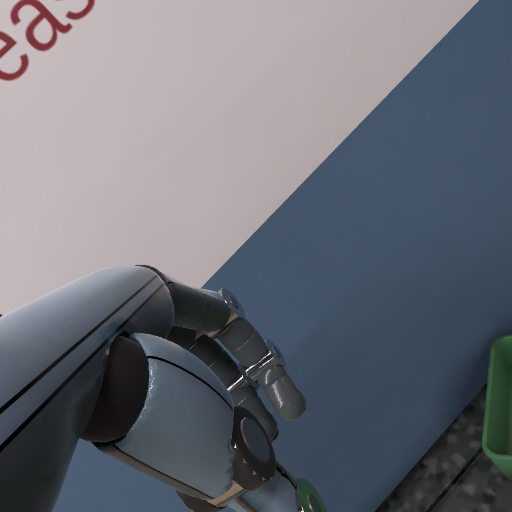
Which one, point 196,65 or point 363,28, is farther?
point 363,28

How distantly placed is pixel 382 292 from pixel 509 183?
14.2cm

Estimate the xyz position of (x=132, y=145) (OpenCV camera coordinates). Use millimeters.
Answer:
(-75, -67, 270)

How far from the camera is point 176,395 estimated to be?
106 millimetres

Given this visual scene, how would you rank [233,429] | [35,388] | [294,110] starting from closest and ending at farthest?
[35,388] < [233,429] < [294,110]

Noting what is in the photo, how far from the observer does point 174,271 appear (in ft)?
0.961

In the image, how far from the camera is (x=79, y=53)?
0.827 ft

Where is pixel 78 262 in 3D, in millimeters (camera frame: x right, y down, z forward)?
(-109, 4, 273)

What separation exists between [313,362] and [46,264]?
200 millimetres

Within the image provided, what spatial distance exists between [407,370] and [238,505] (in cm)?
27.5

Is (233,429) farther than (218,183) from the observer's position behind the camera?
No

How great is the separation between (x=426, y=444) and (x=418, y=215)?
0.205m

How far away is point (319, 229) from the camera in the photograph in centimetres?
32.0

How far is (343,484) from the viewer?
37.2cm

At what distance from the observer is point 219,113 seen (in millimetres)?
282

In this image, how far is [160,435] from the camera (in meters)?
0.104

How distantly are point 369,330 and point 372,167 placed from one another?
12.6 centimetres

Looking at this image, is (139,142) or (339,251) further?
(339,251)

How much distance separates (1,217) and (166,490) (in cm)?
21.9

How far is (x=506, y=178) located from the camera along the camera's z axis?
1.196 ft

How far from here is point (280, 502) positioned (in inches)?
5.23

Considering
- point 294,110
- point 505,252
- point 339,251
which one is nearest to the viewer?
point 294,110

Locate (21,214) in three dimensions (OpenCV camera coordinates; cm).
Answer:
(-13.6, -2.4, 25.8)
